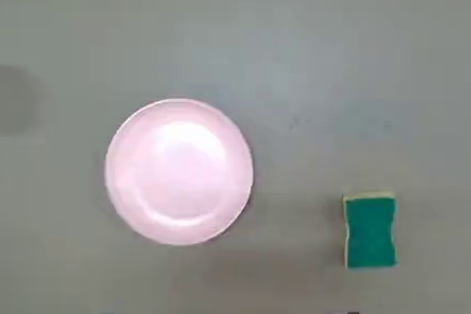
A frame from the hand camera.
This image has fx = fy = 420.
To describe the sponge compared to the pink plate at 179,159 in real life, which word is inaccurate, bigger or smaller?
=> bigger
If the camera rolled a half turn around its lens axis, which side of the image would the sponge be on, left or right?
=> left
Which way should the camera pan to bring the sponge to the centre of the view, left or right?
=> right
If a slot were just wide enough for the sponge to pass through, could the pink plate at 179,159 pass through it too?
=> no
